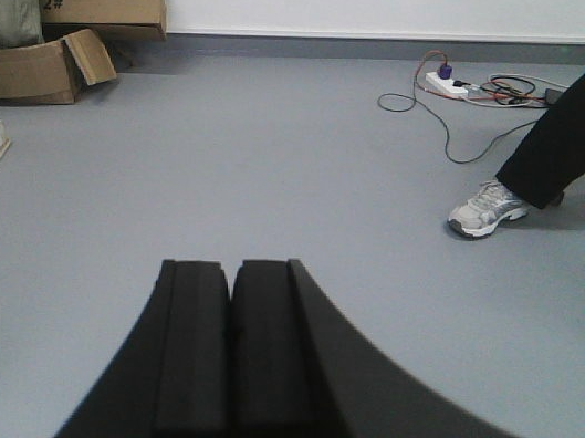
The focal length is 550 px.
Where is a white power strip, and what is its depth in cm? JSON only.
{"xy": [446, 86], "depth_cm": 234.6}
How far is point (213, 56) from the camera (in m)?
2.641
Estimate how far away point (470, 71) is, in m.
2.550
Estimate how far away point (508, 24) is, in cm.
255.0
